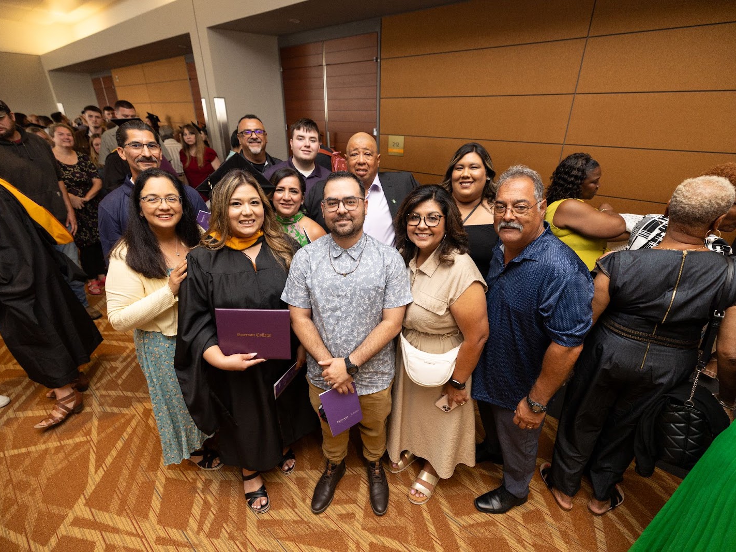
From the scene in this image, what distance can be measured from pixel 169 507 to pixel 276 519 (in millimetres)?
652

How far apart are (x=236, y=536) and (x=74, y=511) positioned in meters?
0.99

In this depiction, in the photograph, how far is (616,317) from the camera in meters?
1.52

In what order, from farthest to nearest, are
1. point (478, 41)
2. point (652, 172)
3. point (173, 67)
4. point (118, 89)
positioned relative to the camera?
point (118, 89) → point (173, 67) → point (478, 41) → point (652, 172)

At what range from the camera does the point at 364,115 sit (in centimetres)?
492

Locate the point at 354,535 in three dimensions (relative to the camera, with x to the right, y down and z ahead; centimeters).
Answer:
(-7, 142, 181)

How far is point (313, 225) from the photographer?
2.22m

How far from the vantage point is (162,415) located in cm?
194

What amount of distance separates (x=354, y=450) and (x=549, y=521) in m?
1.22

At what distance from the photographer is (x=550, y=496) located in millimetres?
1966

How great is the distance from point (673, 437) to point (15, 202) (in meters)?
3.85

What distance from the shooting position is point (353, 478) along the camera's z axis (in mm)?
2123

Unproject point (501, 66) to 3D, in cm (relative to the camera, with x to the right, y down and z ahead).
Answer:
(144, -225, 351)

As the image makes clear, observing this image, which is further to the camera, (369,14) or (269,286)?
(369,14)

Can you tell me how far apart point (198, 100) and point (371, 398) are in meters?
7.46

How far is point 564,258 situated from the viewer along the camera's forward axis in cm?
136

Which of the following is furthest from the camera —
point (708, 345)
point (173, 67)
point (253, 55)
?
point (173, 67)

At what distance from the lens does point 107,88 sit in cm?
1003

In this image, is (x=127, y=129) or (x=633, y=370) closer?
(x=633, y=370)

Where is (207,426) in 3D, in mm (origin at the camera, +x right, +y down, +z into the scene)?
(-835, 786, 1749)

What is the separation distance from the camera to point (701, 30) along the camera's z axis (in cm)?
251

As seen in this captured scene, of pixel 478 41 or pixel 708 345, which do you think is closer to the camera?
pixel 708 345

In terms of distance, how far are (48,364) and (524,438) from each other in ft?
10.7
